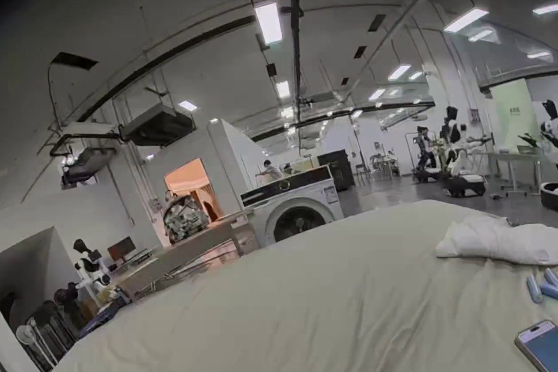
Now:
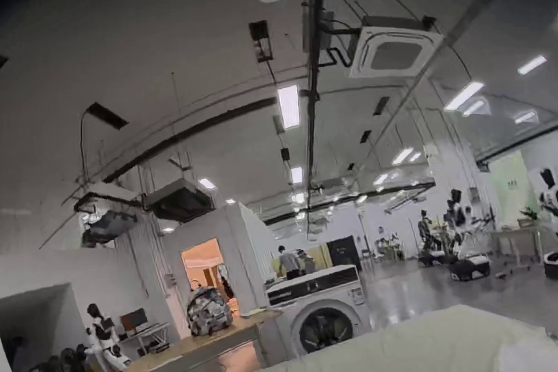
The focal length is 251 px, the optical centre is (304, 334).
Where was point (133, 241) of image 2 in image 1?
[114, 173]
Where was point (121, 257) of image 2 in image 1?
[103, 191]
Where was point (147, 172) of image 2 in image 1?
[122, 104]
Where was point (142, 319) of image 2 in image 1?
[129, 247]
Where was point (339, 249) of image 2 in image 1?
[331, 163]
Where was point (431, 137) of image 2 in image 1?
[430, 56]
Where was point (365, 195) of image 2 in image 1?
[360, 110]
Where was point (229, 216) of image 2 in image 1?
[213, 134]
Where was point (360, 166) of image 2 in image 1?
[355, 81]
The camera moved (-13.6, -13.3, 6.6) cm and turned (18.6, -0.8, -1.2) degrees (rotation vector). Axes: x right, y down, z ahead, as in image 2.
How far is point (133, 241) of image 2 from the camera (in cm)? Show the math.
Match in image 1: (114, 173)
Lens distortion: too large to triangulate
Depth: about 531.0 cm
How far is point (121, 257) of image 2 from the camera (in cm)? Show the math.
Match in image 1: (103, 191)
Lens distortion: too large to triangulate
Depth: about 516.2 cm
